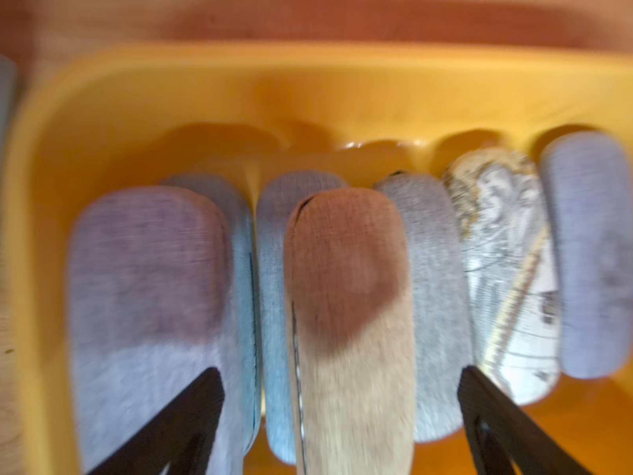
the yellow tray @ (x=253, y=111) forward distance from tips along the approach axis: 9 centimeters.
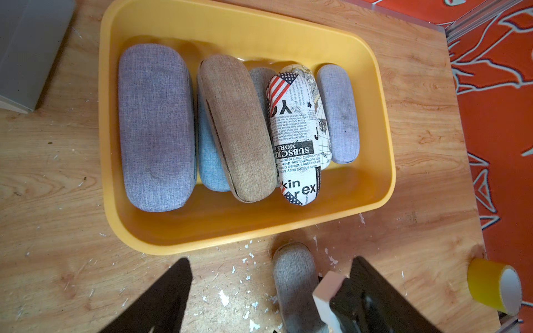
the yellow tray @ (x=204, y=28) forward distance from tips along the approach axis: 21 centimeters.
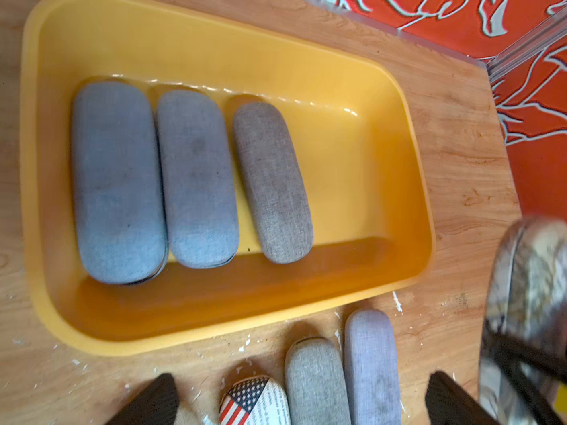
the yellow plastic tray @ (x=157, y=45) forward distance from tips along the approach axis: 22 centimeters.
